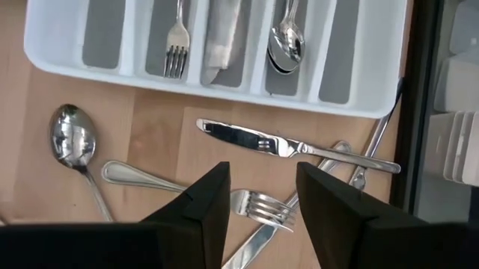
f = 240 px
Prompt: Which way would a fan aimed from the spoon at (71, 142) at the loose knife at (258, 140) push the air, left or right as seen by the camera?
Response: right

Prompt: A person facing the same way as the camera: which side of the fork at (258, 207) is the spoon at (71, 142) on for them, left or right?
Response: left

